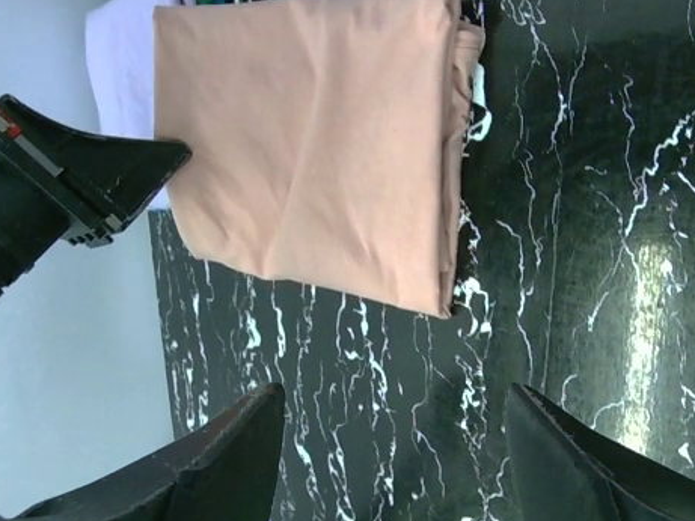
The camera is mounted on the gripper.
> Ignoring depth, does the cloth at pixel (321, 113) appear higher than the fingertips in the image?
Yep.
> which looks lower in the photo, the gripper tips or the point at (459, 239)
The gripper tips are lower in the photo.
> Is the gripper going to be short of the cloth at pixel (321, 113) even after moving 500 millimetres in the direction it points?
nope
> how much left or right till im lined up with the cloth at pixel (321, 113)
Estimate: 2.0 inches to the left.
